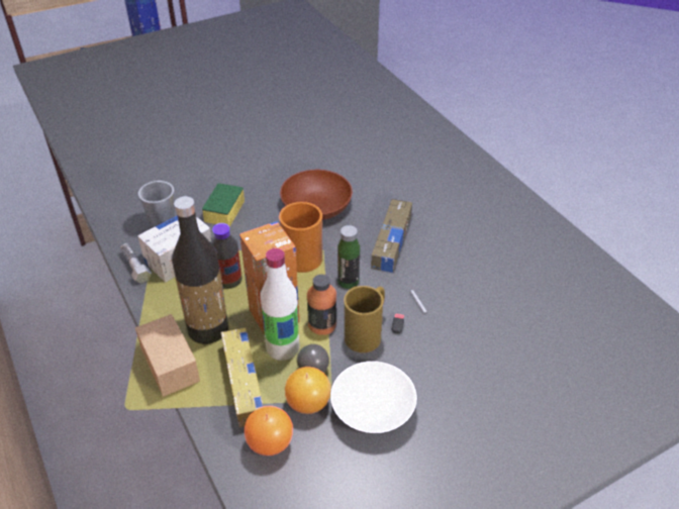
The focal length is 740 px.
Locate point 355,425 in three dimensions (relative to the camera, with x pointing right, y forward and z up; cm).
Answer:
(2.5, 119.0, -27.7)

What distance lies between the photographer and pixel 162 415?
2.173 metres

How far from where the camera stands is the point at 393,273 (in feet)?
4.811

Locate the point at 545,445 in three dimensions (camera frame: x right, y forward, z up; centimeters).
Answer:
(33.1, 118.2, -30.8)

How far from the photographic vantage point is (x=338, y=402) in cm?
121.7

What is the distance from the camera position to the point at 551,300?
4.633ft

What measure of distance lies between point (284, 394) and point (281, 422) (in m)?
0.118

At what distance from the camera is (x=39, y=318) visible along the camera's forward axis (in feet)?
8.032

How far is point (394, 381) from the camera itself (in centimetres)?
125.0

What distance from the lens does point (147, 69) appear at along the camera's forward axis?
204.4cm

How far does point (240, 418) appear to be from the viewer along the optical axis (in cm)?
119.2

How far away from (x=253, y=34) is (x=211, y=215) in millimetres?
853

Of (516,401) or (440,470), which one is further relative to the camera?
(516,401)

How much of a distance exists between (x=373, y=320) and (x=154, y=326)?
1.257 ft

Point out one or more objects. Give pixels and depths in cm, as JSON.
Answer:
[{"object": "box", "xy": [391, 235], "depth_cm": 148.8}, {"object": "bolt", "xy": [137, 268], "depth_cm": 143.3}, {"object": "mug", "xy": [363, 325], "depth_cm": 126.9}, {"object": "bottle", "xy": [198, 278], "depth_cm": 121.9}]

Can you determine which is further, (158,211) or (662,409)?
(158,211)

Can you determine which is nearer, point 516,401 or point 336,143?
point 516,401

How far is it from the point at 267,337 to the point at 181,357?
0.149m
